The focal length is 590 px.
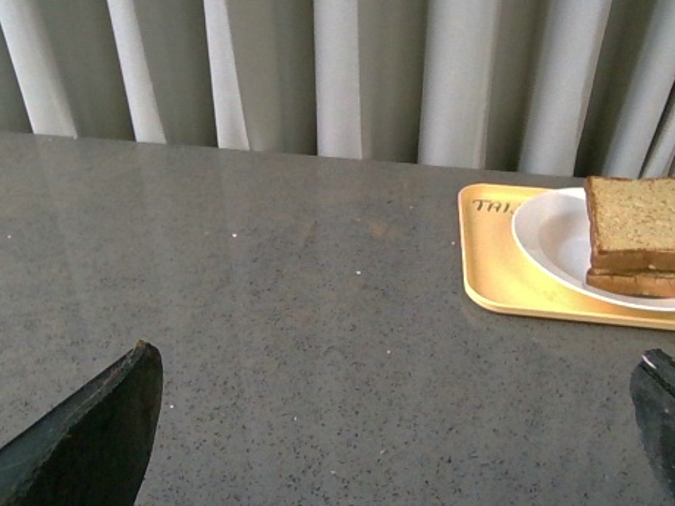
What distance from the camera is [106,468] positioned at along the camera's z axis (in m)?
0.08

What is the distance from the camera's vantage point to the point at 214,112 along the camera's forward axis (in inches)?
29.36

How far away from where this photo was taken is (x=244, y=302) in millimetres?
503

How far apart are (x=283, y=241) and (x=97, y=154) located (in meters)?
0.34

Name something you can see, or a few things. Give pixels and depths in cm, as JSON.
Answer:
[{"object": "round white plate", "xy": [546, 241], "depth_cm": 56.0}]

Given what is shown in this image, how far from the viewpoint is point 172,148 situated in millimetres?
786

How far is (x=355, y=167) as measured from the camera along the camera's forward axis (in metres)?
0.74

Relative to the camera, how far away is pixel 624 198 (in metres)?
0.52

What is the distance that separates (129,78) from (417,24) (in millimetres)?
362

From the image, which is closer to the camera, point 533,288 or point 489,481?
point 489,481

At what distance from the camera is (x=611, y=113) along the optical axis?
697 mm

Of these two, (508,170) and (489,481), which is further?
(508,170)

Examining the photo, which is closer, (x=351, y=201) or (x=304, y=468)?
(x=304, y=468)

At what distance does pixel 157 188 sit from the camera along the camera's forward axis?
0.69m

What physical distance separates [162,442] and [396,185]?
42.2 centimetres

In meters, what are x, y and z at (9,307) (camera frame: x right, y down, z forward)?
(-0.278, 0.046, 0.495)

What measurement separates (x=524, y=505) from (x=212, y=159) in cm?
56.8

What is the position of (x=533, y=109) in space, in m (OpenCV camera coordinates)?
(0.234, -0.172, 0.693)
